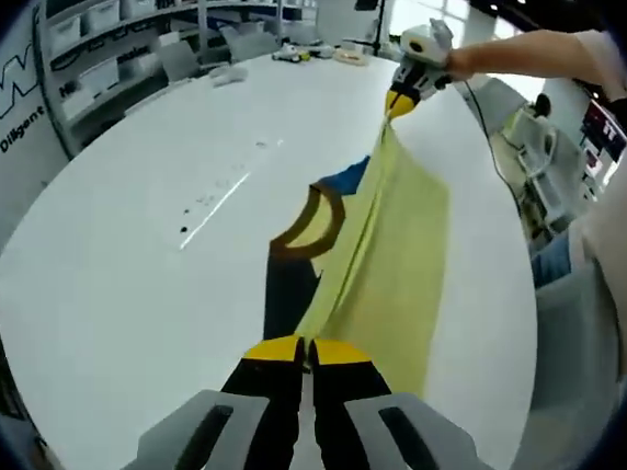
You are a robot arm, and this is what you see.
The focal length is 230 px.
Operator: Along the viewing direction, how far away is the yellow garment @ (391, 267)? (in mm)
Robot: 275
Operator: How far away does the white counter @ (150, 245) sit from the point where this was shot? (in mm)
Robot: 264
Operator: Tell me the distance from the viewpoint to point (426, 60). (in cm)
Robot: 26.1
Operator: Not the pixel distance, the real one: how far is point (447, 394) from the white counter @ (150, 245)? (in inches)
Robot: 16.6
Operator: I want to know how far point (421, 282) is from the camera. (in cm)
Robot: 27.0
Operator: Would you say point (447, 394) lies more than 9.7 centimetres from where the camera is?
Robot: yes
